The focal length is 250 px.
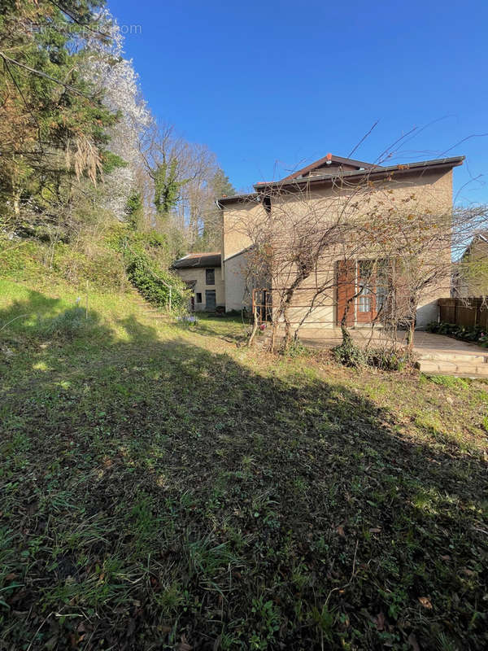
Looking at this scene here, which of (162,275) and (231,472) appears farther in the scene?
(162,275)

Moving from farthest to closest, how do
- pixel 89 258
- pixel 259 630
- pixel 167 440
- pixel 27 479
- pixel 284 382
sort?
pixel 89 258 → pixel 284 382 → pixel 167 440 → pixel 27 479 → pixel 259 630

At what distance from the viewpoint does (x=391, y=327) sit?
4.59 meters

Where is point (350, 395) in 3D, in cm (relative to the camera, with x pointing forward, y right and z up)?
(361, 151, -99)

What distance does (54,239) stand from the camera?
9.20 metres

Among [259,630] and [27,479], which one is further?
[27,479]

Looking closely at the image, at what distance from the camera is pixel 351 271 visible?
4723mm

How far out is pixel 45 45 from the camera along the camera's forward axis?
20.0 feet

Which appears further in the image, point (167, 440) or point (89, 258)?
point (89, 258)

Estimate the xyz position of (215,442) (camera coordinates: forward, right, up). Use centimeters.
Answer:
(243, -27, -112)

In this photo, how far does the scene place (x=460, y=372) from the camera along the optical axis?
175 inches

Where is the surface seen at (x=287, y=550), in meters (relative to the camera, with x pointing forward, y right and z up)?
(1.44, 0.25, -1.28)

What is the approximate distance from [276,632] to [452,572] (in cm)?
99

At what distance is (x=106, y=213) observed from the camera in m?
10.6

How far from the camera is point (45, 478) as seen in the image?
5.98 ft

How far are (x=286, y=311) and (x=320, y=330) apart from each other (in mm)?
2947

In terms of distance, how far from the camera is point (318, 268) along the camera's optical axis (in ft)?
18.0

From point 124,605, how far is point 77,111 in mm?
7079

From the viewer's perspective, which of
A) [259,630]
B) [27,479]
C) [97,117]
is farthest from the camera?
[97,117]

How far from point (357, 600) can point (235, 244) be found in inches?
569

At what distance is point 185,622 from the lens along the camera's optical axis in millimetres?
1134

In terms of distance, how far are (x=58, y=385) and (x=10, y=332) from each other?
2760mm

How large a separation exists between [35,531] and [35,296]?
24.2 feet
